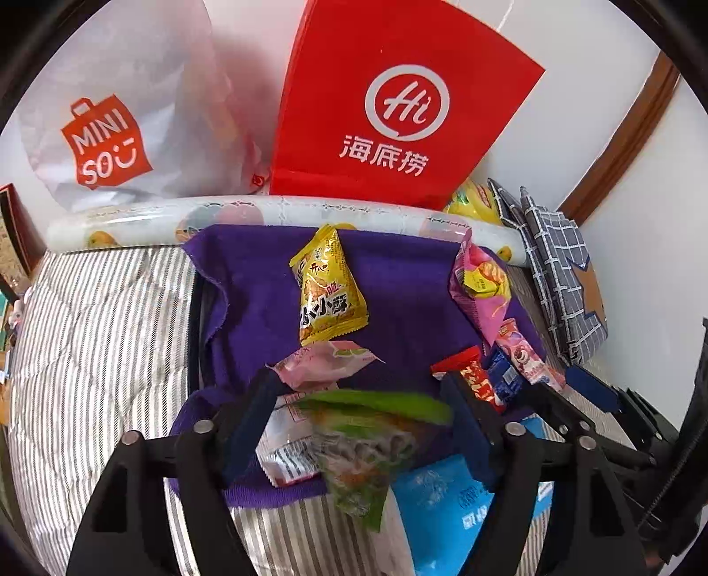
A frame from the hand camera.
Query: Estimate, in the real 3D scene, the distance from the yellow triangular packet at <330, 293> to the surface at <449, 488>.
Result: 15.6 cm
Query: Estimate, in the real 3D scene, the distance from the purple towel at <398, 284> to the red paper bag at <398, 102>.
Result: 18.4 cm
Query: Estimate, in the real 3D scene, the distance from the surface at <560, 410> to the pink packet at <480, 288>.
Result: 13.7 cm
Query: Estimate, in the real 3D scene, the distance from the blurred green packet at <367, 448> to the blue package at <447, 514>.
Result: 6.9 cm
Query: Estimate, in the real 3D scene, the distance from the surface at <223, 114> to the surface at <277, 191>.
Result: 10.8 cm
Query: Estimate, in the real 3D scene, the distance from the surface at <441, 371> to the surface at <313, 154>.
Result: 24.1 cm
